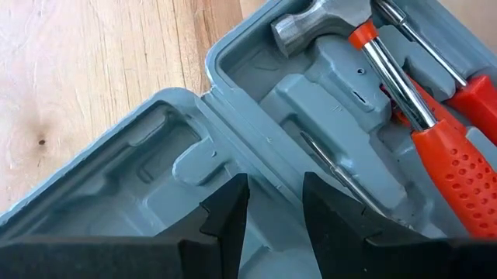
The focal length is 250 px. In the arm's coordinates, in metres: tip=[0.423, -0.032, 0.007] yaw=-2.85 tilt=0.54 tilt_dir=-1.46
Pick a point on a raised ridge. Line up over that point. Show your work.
Raised ridge: pixel (267, 151)
Going straight down, the gripper lands at: (273, 185)
Gap right in the picture ≈ -0.004 m
Gap up in the picture ≈ 0.014 m
Picture right, in the arm's axes = (cos(yaw), sin(yaw)) = (cos(-2.85), sin(-2.85)) = (-0.958, -0.287)
Picture up, in the arm's axes = (-sin(yaw), cos(yaw)) = (0.287, -0.958)
Move = gap right * picture right + gap up * picture up = -0.004 * (-0.958, -0.287) + 0.014 * (0.287, -0.958) = (0.008, -0.012) m
Target = tip + move = (0.423, -0.032) + (0.008, -0.012) = (0.431, -0.044) m
Distance to move = sqrt(0.008^2 + (-0.012)^2) = 0.014 m
Lined up already (within 0.02 m)? 0.014 < 0.02, so yes
